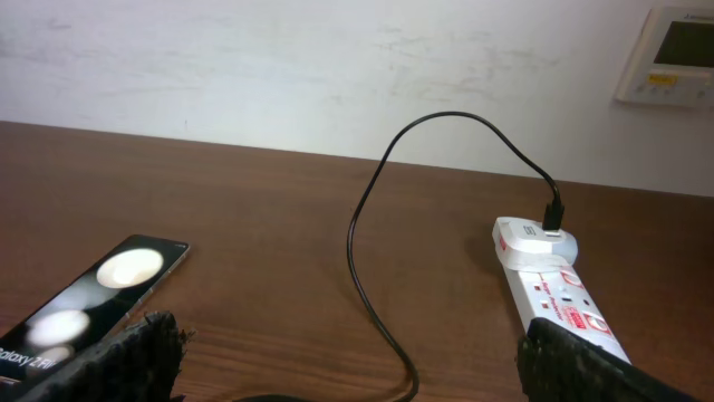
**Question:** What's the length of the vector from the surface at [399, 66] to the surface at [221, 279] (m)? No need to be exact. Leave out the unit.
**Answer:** 0.40

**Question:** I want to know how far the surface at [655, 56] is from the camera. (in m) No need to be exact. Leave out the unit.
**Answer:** 0.51

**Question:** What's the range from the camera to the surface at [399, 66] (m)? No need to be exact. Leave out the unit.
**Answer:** 0.55

